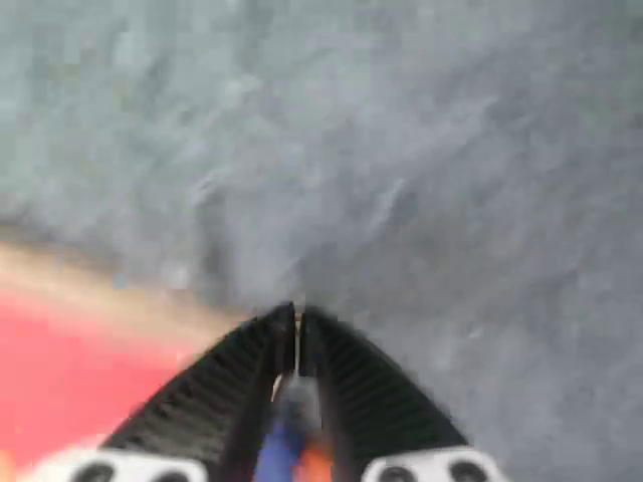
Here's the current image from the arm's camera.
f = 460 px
- how far apart the surface at (511, 428) and the surface at (541, 87)
I need it in millimeters. Use a full sentence.
- The real-world distance between the surface at (511, 428) and the surface at (541, 87) is approximately 96mm.
- What is the depth value of the surface at (256, 371)? I need it in millimeters. Use a full sentence.
- The depth of the surface at (256, 371) is 97mm.
- How far from the surface at (184, 190) is the surface at (256, 371)? I need it in millimeters. Use a full sentence.
- distance from the surface at (256, 371) to the surface at (184, 190) is roughly 47mm
- What's the distance to the surface at (541, 87) from the camera position? I need it in millimeters. Use a full sentence.
- Looking through the camera, the surface at (541, 87) is about 102mm away.
- If I drew a straight line from the surface at (605, 157) to the surface at (542, 402), how long would it be? I need it in millimeters. Use a full sentence.
- The surface at (605, 157) and the surface at (542, 402) are 71mm apart.
- depth of the surface at (188, 124)
I need it in millimeters. Use a full sentence.
- The range from the camera to the surface at (188, 124) is 105mm.
- Compute the depth of the surface at (542, 402) in camera coordinates. I need it in millimeters. Use a full sentence.
- The surface at (542, 402) appears at a camera distance of 132mm.
